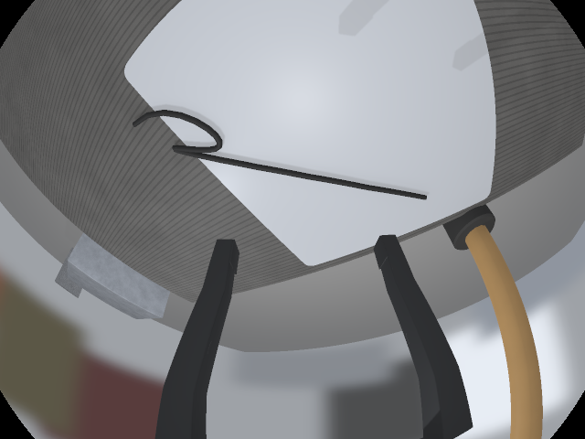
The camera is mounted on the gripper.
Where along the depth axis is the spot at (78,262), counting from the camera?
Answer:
The depth is 68.2 cm.
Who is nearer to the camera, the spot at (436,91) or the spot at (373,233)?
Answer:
It's the spot at (436,91).
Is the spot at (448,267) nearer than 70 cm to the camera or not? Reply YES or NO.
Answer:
NO.
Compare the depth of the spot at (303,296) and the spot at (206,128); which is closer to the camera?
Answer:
Closer: the spot at (206,128)
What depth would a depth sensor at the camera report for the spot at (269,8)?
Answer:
About 9.9 cm from the camera.
